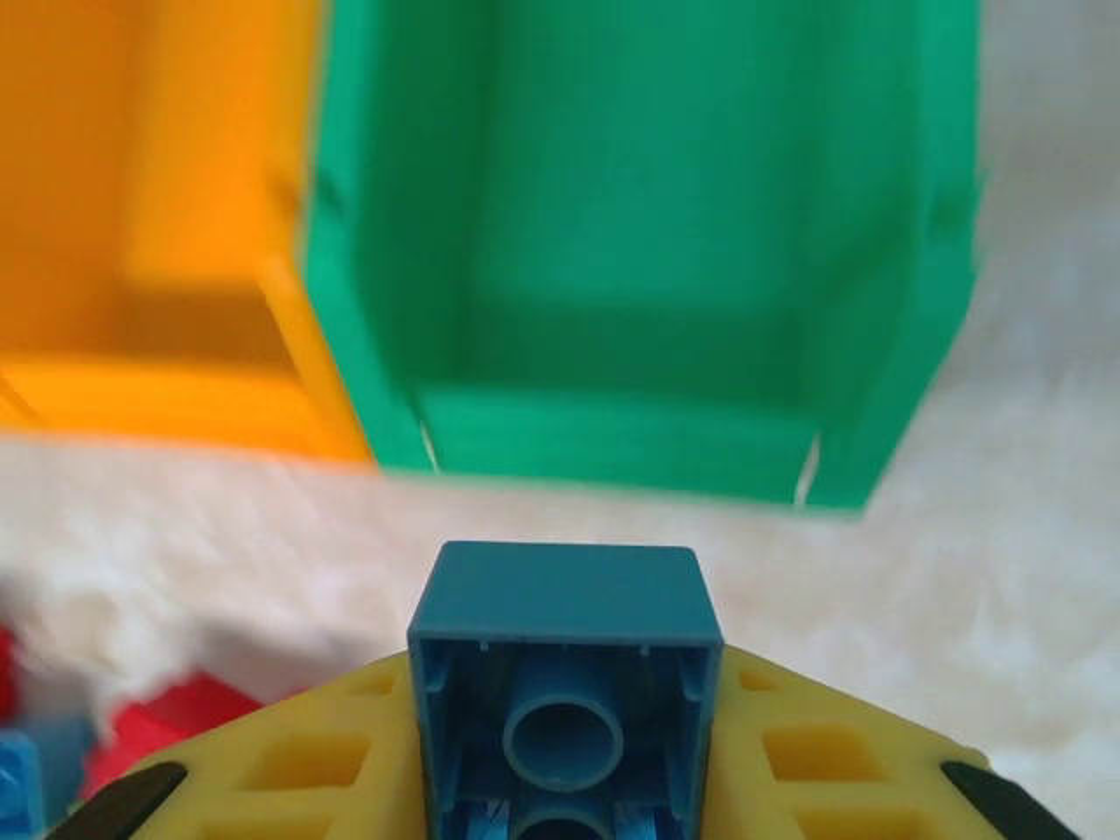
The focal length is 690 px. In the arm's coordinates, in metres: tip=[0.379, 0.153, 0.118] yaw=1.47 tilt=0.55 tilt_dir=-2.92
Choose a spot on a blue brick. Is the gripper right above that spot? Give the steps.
Blue brick: pixel (566, 676)
Spot straight below the gripper: (564, 687)
Gap right in the picture ~ 0.004 m
Gap up in the picture ~ 0.007 m
Picture right, in the arm's axes = (cos(yaw), sin(yaw)) = (cos(1.47), sin(1.47)) = (0.101, 0.995)
Picture up, in the arm's axes = (-sin(yaw), cos(yaw)) = (-0.995, 0.101)
Move = gap right * picture right + gap up * picture up = 0.004 * (0.101, 0.995) + 0.007 * (-0.995, 0.101) = (-0.007, 0.005) m
Goal = tip + move = (0.379, 0.153) + (-0.007, 0.005) = (0.372, 0.158) m
Length of the move = sqrt((-0.007)**2 + 0.005**2) = 0.009 m
Lined up (within 0.02 m)? 0.009 < 0.02, so yes
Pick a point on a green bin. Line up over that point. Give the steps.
Green bin: pixel (613, 438)
Spot straight below the gripper: (564, 687)
Gap right in the picture ~ -0.001 m
Gap up in the picture ~ 0.037 m
Picture right, in the arm's axes = (cos(yaw), sin(yaw)) = (cos(1.47), sin(1.47)) = (0.101, 0.995)
Picture up, in the arm's axes = (-sin(yaw), cos(yaw)) = (-0.995, 0.101)
Move = gap right * picture right + gap up * picture up = -0.001 * (0.101, 0.995) + 0.037 * (-0.995, 0.101) = (-0.037, 0.003) m
Goal = tip + move = (0.379, 0.153) + (-0.037, 0.003) = (0.342, 0.156) m
Length of the move = sqrt((-0.037)**2 + 0.003**2) = 0.037 m
Lined up to begin with (within 0.02 m)? 0.037 >= 0.02, so no
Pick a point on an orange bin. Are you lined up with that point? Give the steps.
Orange bin: pixel (158, 394)
Spot straight below the gripper: (564, 687)
Gap right in the picture ~ -0.120 m
Gap up in the picture ~ 0.050 m
Picture right, in the arm's axes = (cos(yaw), sin(yaw)) = (cos(1.47), sin(1.47)) = (0.101, 0.995)
Picture up, in the arm's axes = (-sin(yaw), cos(yaw)) = (-0.995, 0.101)
Move = gap right * picture right + gap up * picture up = -0.120 * (0.101, 0.995) + 0.050 * (-0.995, 0.101) = (-0.062, -0.114) m
Goal = tip + move = (0.379, 0.153) + (-0.062, -0.114) = (0.317, 0.039) m
Length of the move = sqrt((-0.062)**2 + (-0.114)**2) = 0.130 m
Lined up (within 0.02 m)? 0.130 >= 0.02, so no
